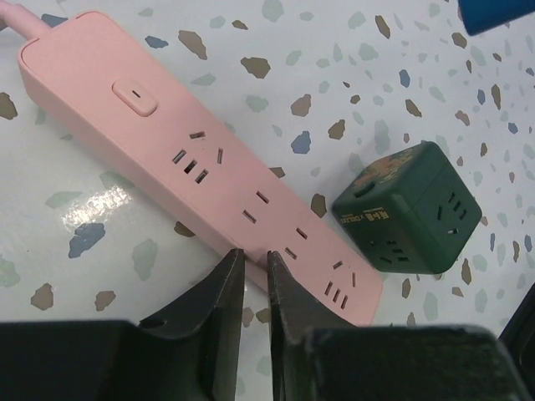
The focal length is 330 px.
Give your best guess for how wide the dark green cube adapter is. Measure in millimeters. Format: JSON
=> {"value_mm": 72}
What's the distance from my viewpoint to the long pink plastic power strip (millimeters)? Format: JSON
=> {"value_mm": 126}
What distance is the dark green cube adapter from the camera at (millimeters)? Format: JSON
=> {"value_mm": 168}
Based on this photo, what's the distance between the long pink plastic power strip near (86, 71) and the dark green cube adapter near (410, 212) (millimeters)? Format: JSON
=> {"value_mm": 160}
